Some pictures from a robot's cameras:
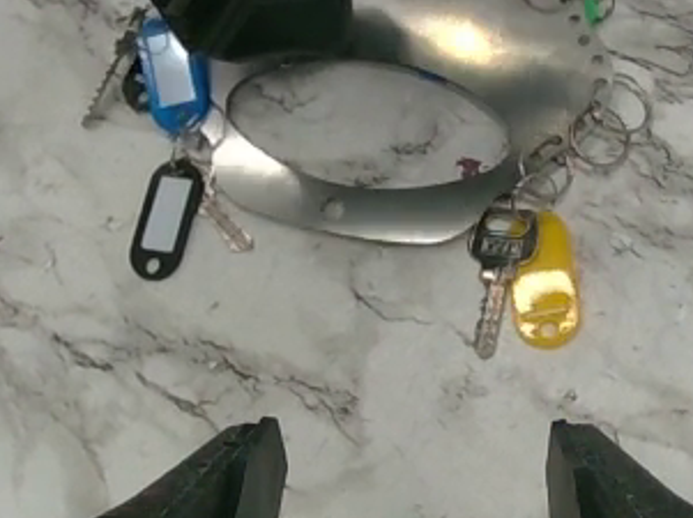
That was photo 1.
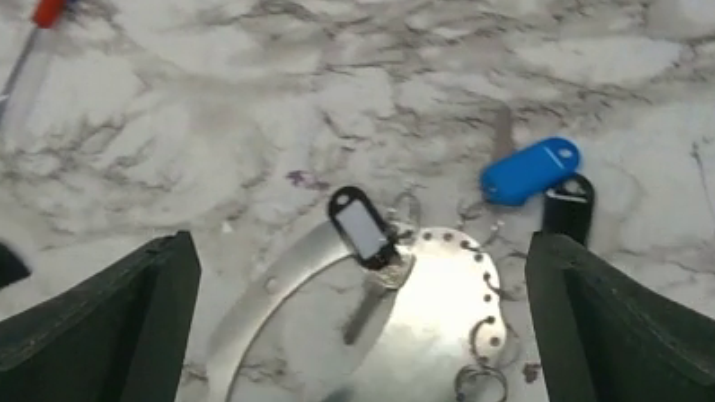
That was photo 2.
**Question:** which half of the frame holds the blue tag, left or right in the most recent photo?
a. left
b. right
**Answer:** b.

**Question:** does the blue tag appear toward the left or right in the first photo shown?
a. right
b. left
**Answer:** b.

